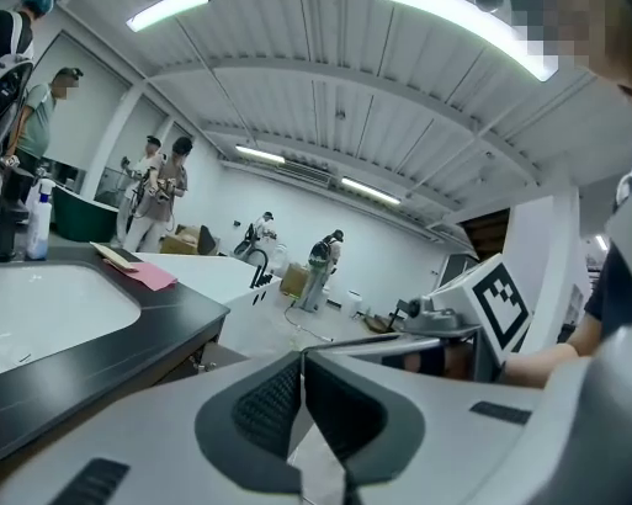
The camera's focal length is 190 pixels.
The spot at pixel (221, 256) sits 1.94m from the camera.
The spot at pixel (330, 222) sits 4.44m from the camera.
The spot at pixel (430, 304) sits 0.16m from the camera.
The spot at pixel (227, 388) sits 0.06m from the camera.
